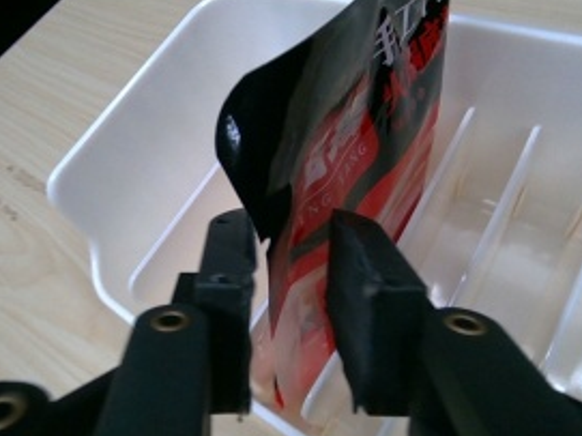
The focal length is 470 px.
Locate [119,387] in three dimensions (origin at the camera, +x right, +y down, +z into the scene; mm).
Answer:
(-21, 21, 55)

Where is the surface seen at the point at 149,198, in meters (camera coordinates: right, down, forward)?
(-0.063, -0.009, 0.201)

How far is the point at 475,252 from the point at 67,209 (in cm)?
16.7

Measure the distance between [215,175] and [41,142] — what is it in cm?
19.5

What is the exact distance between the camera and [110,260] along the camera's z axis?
0.191 metres

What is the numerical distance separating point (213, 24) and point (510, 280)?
0.549 feet

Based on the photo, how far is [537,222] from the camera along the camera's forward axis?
0.702 ft

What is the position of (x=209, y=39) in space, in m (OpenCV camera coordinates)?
(-0.036, -0.078, 0.201)

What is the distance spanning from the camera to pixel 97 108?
319 millimetres

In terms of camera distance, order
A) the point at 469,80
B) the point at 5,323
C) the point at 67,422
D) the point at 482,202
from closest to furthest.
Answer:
the point at 67,422 < the point at 469,80 < the point at 482,202 < the point at 5,323

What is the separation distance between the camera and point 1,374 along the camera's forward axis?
23.3 cm

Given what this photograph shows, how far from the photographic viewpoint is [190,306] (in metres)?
0.072

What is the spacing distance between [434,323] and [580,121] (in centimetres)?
12.8

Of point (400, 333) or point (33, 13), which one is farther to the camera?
point (33, 13)

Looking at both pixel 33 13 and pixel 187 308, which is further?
pixel 33 13

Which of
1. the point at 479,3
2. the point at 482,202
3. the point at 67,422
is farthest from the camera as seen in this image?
the point at 479,3

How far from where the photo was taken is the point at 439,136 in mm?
203

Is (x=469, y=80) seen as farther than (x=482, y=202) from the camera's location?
No

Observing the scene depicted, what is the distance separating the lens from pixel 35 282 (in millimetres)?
257

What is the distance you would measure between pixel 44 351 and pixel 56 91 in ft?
0.670

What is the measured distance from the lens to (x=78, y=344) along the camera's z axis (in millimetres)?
233

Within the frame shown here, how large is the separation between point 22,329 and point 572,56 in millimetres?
275

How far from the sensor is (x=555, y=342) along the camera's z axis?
18.7cm
